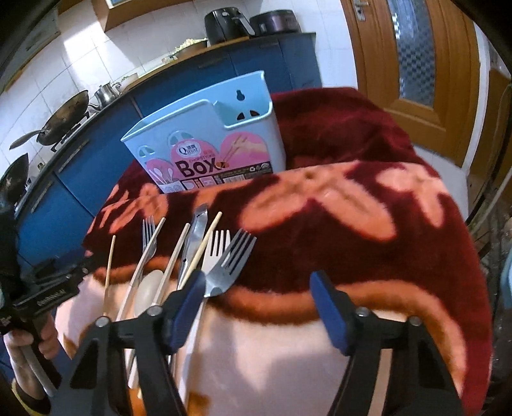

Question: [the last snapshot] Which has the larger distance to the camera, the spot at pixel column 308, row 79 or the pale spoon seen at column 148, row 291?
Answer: The spot at pixel column 308, row 79.

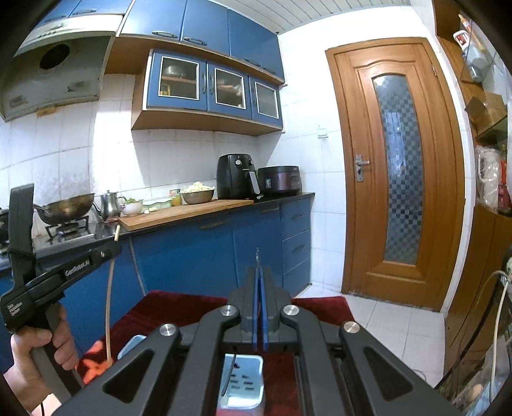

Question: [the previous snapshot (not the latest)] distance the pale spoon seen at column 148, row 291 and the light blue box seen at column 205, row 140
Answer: 164 millimeters.

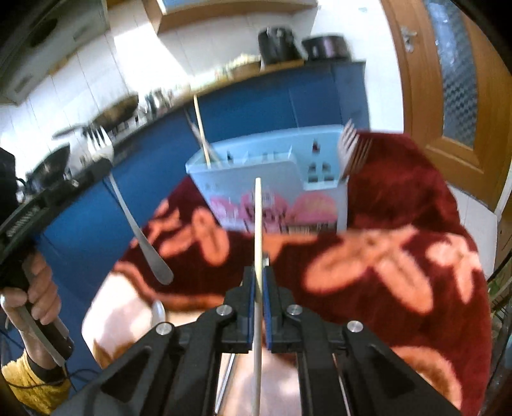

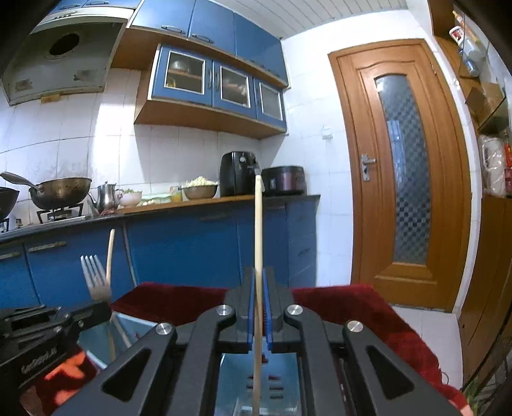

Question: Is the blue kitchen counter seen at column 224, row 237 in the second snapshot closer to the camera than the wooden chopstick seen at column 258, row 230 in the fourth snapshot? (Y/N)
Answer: N.

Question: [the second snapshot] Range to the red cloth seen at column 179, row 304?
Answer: 475 millimeters.

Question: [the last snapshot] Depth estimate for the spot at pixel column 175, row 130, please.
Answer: 1106 millimeters.

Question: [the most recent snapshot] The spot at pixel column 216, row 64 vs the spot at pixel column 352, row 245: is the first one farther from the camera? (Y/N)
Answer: N.

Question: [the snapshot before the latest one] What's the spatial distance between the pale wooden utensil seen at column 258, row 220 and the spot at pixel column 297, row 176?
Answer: 72 millimeters.

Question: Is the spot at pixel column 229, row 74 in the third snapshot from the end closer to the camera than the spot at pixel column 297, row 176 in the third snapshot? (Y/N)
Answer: N.

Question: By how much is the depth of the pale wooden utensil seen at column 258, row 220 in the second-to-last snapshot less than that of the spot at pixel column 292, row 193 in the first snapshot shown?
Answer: 47 millimeters.

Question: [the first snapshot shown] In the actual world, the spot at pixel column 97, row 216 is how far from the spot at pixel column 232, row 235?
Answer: 344 millimeters.

